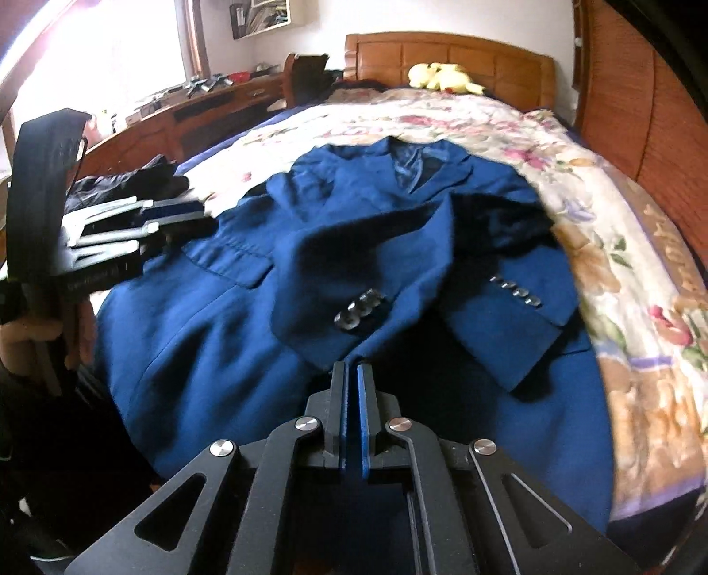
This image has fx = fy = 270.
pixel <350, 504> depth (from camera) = 115 mm
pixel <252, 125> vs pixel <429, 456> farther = pixel <252, 125>
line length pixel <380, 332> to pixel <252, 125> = 1772 mm
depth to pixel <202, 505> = 42 mm
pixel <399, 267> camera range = 225 mm
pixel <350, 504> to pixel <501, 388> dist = 115 mm
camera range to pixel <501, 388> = 150 mm
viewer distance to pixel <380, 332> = 168 mm
